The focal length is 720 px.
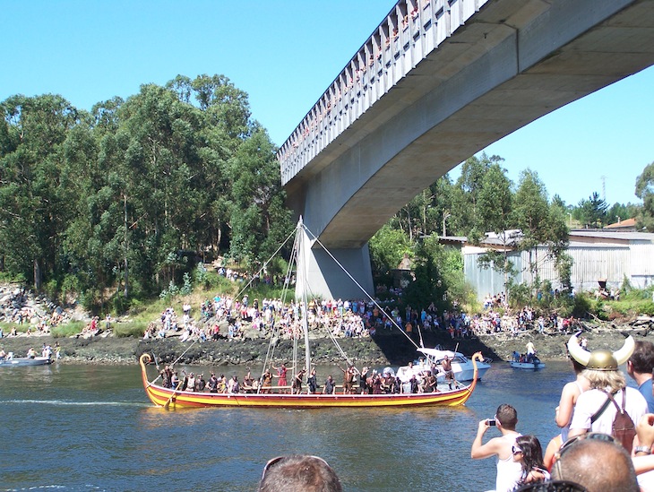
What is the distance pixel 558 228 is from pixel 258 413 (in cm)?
2762

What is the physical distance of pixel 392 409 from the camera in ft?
96.1

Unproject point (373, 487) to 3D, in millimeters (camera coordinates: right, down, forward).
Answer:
(1198, 6283, 18719)

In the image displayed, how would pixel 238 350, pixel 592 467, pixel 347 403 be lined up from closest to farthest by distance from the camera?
pixel 592 467 → pixel 347 403 → pixel 238 350

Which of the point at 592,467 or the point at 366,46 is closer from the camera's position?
the point at 592,467

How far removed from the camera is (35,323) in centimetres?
5072

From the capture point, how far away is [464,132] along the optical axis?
26234 millimetres

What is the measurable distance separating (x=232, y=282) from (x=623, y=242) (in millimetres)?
30669

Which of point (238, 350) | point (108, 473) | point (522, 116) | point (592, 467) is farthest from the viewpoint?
point (238, 350)

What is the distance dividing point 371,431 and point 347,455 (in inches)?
134

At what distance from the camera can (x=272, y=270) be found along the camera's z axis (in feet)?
172

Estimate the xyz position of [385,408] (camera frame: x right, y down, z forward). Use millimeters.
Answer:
(2396, 6620, 29422)

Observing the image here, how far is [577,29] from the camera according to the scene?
16750 millimetres

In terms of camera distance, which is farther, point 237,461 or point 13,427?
point 13,427

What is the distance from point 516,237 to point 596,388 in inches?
1755

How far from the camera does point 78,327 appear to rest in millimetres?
48969

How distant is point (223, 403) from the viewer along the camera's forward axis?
29891mm

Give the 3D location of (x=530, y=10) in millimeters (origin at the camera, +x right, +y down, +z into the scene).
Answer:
(5458, -6309, 19297)

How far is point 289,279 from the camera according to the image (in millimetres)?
51688

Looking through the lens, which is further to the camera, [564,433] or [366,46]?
[366,46]

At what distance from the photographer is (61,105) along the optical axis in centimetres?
6650

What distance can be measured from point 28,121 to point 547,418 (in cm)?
4785

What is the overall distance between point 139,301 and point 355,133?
82.3ft
